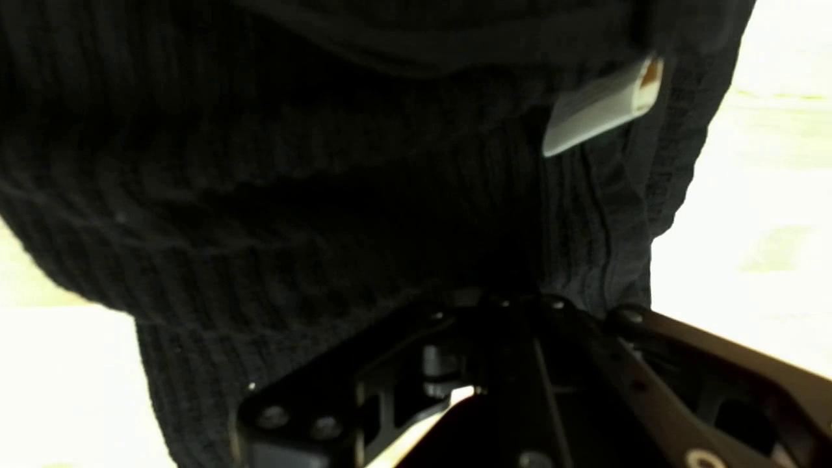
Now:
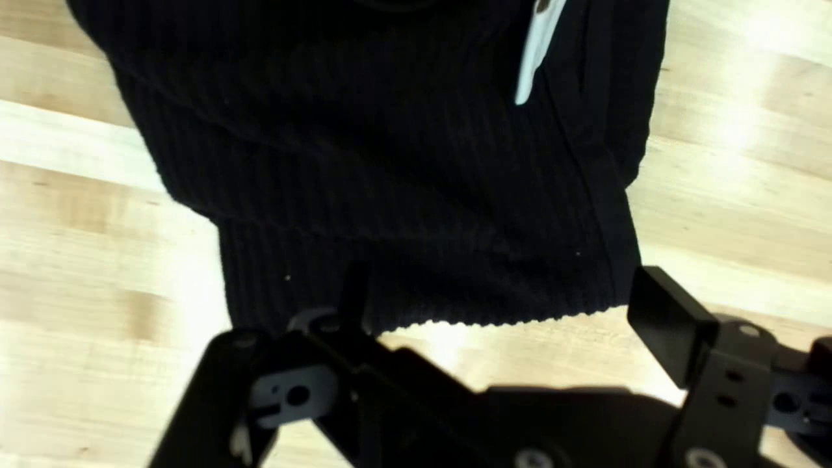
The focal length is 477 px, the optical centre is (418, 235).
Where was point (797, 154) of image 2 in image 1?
out of view
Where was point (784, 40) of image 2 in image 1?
out of view
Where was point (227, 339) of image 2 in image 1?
on the gripper
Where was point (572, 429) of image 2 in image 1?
on the gripper
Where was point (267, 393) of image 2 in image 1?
on the gripper
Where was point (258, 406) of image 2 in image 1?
on the gripper
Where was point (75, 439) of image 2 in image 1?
out of view
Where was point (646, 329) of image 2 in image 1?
on the gripper
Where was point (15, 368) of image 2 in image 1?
out of view
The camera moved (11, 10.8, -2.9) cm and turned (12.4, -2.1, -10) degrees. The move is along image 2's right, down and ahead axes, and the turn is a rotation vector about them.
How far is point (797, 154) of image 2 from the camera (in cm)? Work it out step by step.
Match in image 1: out of view, so can't triangulate
Depth ≈ 25.6 cm
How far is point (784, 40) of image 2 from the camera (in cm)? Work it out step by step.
Match in image 1: out of view, so can't triangulate
Depth ≈ 23.6 cm
